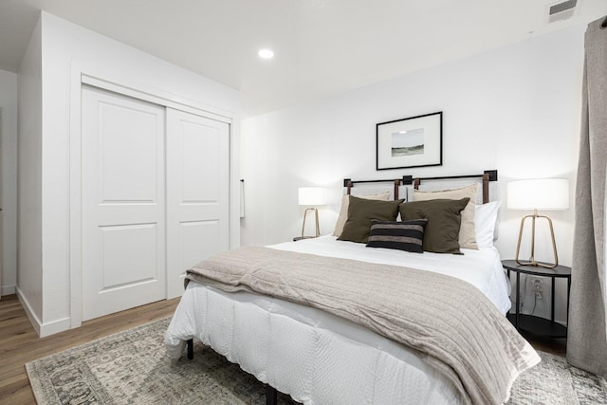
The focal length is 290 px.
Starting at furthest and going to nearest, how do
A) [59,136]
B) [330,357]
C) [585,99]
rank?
[59,136]
[585,99]
[330,357]

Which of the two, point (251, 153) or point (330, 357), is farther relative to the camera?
point (251, 153)

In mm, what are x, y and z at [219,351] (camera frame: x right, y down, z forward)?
(-454, 806, 1571)

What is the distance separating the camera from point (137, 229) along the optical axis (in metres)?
2.74

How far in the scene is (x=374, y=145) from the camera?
3.37 metres

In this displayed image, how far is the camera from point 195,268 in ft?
5.80

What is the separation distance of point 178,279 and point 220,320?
1.76 meters

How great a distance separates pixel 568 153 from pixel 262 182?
140 inches

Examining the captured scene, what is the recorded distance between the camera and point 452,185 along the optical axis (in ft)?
9.14

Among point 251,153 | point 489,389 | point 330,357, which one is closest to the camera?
point 489,389

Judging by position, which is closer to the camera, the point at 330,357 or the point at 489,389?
the point at 489,389

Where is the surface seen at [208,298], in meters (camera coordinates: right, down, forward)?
(-0.55, 0.55, 1.66)

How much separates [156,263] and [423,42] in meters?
3.21

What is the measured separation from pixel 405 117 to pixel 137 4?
257cm

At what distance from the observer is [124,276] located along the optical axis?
2672 mm

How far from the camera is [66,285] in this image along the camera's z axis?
2277mm

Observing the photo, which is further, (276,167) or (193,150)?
(276,167)

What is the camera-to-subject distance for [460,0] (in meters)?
1.97

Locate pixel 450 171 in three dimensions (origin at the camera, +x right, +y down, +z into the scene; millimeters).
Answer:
(1439, -305, 2832)

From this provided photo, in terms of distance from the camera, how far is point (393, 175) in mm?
3211

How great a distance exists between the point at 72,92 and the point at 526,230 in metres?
3.86

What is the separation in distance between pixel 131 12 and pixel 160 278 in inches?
91.4

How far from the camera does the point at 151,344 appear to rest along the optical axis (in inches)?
80.0
